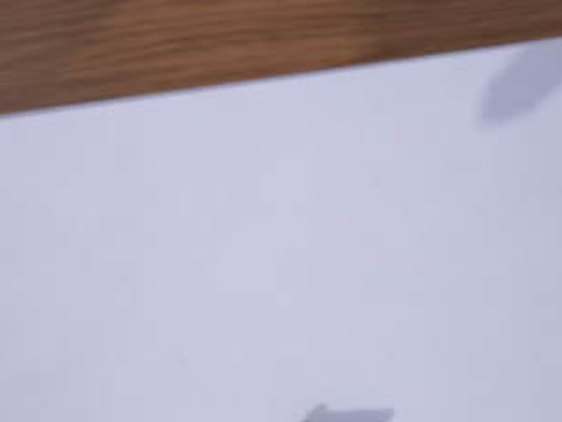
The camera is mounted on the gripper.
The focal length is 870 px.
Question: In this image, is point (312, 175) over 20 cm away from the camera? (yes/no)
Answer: yes

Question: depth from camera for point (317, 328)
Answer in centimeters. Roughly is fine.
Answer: Around 25 cm.

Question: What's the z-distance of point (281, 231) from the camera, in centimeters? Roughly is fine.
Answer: I'd estimate 26 cm.

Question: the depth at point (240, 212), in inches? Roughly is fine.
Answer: The camera is 10 in from point (240, 212).

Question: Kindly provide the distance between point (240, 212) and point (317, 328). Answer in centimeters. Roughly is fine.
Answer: 4 cm or so.

